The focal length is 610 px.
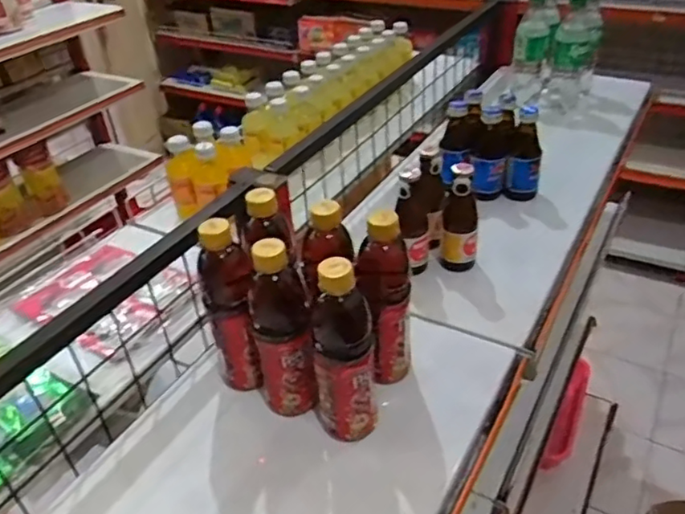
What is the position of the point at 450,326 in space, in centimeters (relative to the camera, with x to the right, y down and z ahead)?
(12.5, 8.0, 70.4)

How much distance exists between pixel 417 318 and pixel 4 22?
1.533m

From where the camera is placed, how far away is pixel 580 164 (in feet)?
3.619

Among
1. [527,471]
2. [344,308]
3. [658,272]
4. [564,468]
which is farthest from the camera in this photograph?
[658,272]

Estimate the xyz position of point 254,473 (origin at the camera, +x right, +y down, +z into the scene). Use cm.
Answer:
(-8.2, 20.1, 56.6)

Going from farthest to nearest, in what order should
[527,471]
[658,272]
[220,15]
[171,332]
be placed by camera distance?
[220,15]
[658,272]
[527,471]
[171,332]

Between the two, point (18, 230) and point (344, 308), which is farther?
point (18, 230)

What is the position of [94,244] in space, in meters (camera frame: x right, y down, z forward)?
(-0.356, -0.018, 0.876)

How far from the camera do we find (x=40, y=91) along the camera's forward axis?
2052 millimetres

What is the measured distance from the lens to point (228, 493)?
1.809 ft

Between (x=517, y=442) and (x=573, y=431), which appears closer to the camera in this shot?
(x=517, y=442)

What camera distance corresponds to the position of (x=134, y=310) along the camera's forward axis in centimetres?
75.6

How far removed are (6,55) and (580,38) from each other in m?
1.487

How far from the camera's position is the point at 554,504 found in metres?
1.487

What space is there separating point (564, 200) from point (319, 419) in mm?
804

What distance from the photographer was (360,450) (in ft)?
1.877

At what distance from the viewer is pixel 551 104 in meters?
1.137

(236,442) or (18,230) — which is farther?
(18,230)

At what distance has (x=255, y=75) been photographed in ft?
9.230

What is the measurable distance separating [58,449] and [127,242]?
35.7 cm

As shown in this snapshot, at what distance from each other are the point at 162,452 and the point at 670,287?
212.3cm

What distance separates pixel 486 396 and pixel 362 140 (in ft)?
1.529

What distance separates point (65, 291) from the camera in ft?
2.637
